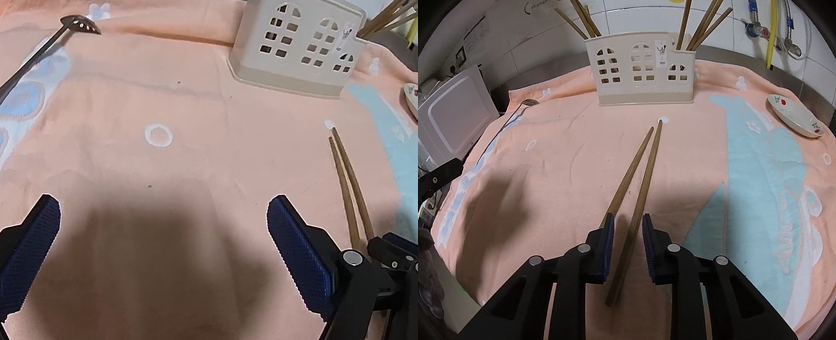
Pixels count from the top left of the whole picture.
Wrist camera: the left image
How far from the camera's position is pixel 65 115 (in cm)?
23.0

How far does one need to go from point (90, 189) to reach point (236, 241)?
4.56 inches

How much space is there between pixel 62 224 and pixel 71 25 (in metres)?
0.255

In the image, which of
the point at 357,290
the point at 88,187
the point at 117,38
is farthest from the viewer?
the point at 117,38

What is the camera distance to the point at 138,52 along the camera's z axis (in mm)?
332

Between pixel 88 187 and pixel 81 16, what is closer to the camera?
pixel 88 187

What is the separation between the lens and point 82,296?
0.492 feet

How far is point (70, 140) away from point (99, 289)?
12.8 cm

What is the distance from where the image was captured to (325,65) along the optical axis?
35.6 centimetres

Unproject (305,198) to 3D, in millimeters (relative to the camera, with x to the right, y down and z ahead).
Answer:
(91, 29, 258)

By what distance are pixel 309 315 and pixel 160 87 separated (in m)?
0.263

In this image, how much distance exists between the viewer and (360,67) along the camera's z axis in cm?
51.3

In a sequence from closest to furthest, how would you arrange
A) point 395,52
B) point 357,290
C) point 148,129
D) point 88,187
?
point 357,290
point 88,187
point 148,129
point 395,52

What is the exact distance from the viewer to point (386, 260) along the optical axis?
196mm

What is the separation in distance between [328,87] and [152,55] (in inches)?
10.29

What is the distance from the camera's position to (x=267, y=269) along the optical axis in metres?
0.201

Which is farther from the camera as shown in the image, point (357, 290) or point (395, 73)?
point (395, 73)

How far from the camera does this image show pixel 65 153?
0.209 meters

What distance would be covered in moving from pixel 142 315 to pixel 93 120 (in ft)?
0.564

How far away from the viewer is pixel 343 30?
314 millimetres

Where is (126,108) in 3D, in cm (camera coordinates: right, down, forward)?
(-7.9, -5.9, 26.1)

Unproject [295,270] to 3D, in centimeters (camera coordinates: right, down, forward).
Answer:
(3.1, 3.6, 9.3)

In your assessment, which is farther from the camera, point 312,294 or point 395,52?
point 395,52
